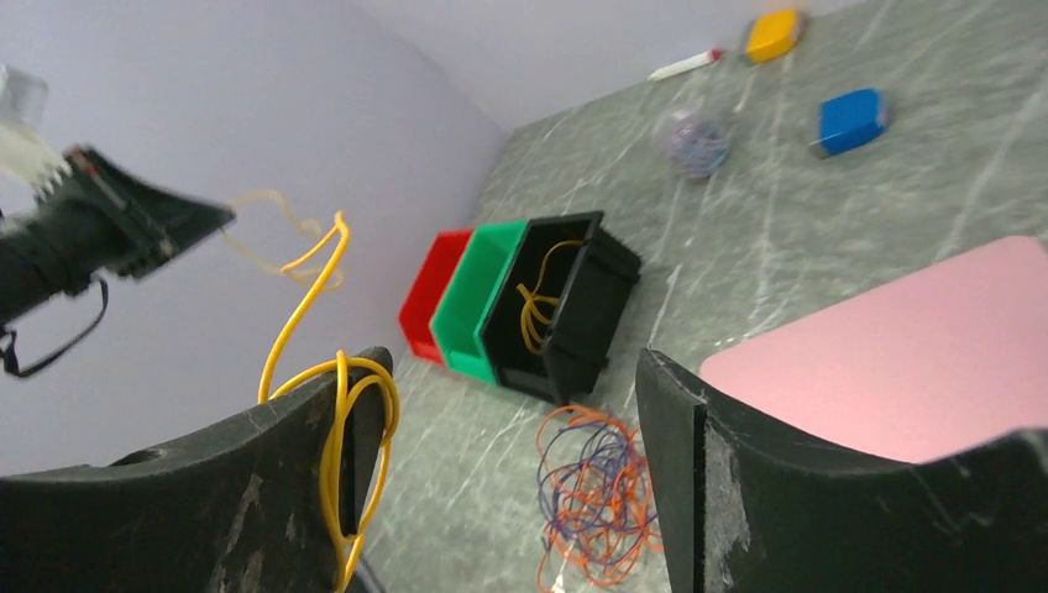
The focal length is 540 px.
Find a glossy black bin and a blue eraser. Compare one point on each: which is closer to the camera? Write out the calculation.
Glossy black bin: at (591, 277), depth ≈ 49.5 cm
Blue eraser: at (853, 114), depth ≈ 40.7 cm
Compare the depths: 40.7 < 49.5
Answer: blue eraser
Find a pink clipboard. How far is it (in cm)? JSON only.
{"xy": [904, 373], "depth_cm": 31.7}
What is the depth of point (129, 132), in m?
0.69
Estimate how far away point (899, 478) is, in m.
0.04
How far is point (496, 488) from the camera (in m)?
0.55
